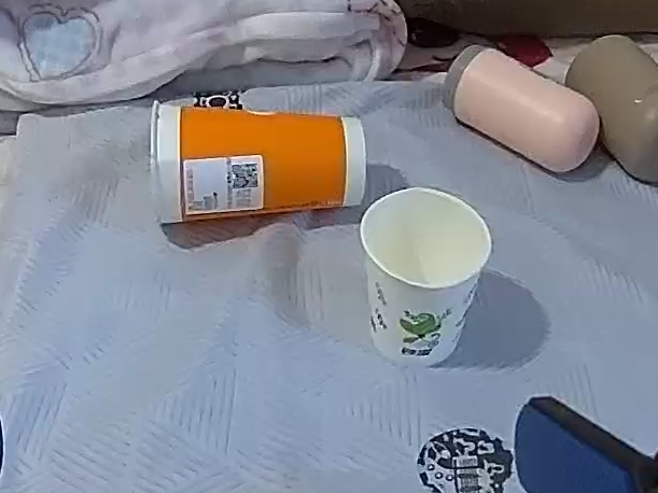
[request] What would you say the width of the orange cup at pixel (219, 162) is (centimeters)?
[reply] 6.2
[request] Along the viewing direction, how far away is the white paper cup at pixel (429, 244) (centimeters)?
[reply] 41.2
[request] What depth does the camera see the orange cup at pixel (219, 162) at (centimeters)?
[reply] 48.2
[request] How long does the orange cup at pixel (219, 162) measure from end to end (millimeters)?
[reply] 131
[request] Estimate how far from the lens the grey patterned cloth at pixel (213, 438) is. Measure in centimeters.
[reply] 39.9
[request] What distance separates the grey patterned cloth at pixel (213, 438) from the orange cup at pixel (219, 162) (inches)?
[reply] 6.6
